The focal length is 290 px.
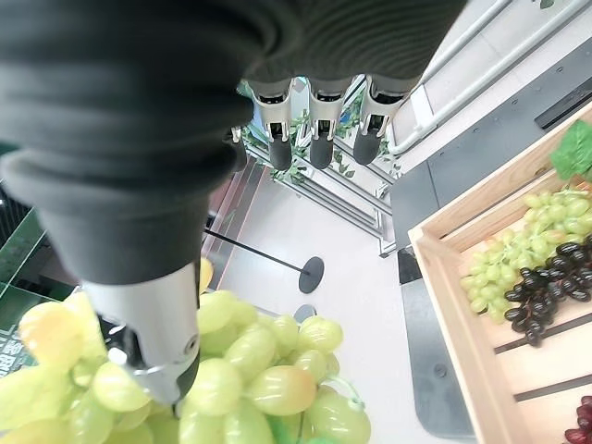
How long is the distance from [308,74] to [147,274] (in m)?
0.073

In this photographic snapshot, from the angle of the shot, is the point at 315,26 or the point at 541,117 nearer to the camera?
the point at 315,26

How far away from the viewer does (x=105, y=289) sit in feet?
0.199

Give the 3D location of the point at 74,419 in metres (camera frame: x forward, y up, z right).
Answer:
(0.132, -0.083, -0.094)

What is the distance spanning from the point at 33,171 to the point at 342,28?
7.0 cm

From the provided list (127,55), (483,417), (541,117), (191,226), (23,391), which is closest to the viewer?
(127,55)

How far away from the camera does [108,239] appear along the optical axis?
54 millimetres

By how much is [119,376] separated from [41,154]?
123mm

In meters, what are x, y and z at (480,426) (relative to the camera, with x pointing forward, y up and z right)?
(0.339, -0.221, 0.232)

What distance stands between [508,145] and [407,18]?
86.6cm

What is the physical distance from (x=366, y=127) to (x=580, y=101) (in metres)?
0.776

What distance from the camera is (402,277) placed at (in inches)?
30.96

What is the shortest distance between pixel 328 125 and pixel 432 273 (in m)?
0.445

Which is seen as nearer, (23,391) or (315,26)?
(315,26)

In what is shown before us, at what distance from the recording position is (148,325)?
0.224 feet

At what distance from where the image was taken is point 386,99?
123 millimetres

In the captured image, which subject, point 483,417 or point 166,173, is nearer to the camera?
point 166,173

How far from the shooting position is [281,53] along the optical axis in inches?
2.75

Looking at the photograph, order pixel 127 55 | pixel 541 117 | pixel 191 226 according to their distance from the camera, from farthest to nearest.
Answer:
pixel 541 117 > pixel 191 226 > pixel 127 55

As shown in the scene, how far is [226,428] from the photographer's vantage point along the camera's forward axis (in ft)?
0.462

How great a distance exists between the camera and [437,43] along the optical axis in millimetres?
82

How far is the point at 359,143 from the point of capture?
17.0 centimetres

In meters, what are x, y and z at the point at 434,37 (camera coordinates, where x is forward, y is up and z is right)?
(0.077, 0.053, 0.041)
